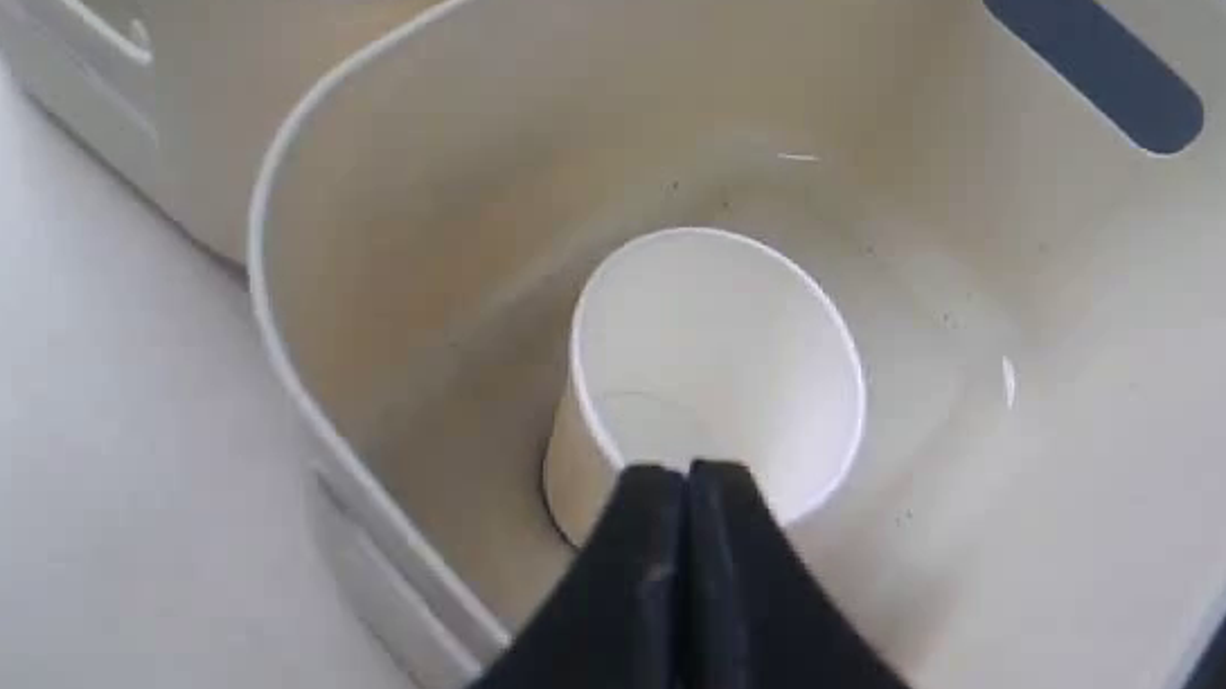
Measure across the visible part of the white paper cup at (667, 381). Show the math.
Actual size ≈ 7.0 cm
Edges: (564, 392), (858, 363)
Size in pixels = √((858 − 564)² + (392 − 363)²) = 295 px
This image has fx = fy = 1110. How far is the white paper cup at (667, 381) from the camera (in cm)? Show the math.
Distance from the camera = focal length × actual size ÷ size in pixels = 1110 × 7.0 ÷ 295 = 26.3 cm
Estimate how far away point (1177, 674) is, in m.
0.190
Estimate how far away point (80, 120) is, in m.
0.305
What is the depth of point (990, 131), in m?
0.353
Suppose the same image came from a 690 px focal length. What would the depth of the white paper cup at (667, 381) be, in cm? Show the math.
Distance from the camera = focal length × actual size ÷ size in pixels = 690 × 7.0 ÷ 295 = 16.4 cm
